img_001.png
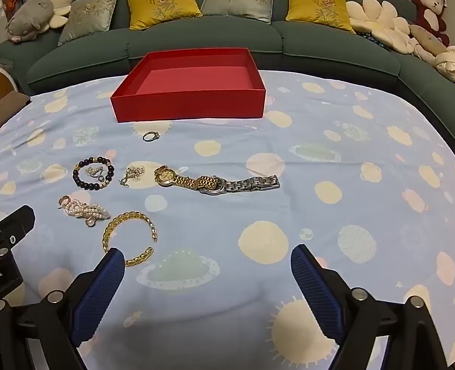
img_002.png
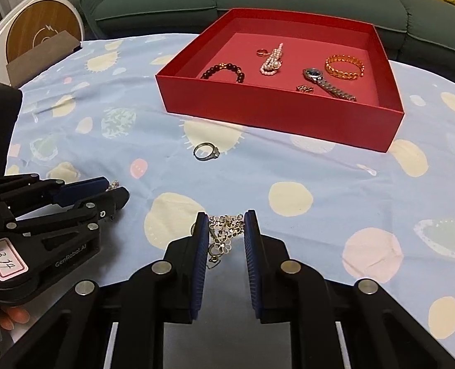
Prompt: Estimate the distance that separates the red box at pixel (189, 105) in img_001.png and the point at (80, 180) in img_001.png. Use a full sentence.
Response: Measured in 3D, the distance from the red box at pixel (189, 105) in img_001.png to the point at (80, 180) in img_001.png is 18.9 cm.

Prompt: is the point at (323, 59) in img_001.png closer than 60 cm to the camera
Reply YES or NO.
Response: NO.

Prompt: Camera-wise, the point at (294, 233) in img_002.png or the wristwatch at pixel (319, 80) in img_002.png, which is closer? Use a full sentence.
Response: Measured from the camera, the closer of the point at (294, 233) in img_002.png and the wristwatch at pixel (319, 80) in img_002.png is the point at (294, 233) in img_002.png.

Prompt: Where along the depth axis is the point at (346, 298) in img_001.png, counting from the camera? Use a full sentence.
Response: The point at (346, 298) in img_001.png lies at roughly 7.0 cm from the camera.

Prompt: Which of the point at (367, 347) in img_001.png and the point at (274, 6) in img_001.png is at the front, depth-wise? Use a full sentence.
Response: The nearer to the camera, of the point at (367, 347) in img_001.png and the point at (274, 6) in img_001.png, is the point at (367, 347) in img_001.png.

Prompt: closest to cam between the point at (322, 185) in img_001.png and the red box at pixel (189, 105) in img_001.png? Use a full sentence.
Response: In the depth comparison of the point at (322, 185) in img_001.png and the red box at pixel (189, 105) in img_001.png, the closer one is the point at (322, 185) in img_001.png.

